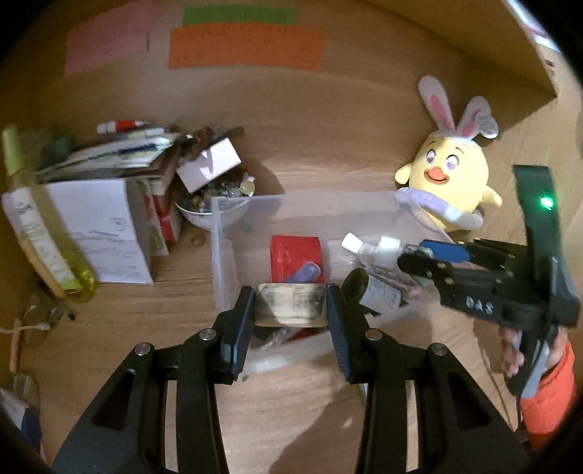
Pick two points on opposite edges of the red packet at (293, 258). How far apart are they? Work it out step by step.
Actual size ~ 5.5 cm
Edges: (271, 258), (322, 259)
Apparent size = sqrt((322 - 271)**2 + (259 - 258)**2) = 51 px
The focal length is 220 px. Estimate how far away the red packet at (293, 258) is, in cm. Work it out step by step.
Distance from the camera = focal length * actual size / apparent size = 220 * 5.5 / 51 = 23.7 cm
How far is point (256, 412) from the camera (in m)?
0.141
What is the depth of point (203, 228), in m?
0.293
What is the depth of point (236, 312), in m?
0.094
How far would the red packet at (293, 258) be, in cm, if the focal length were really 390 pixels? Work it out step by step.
Distance from the camera = focal length * actual size / apparent size = 390 * 5.5 / 51 = 42.1 cm
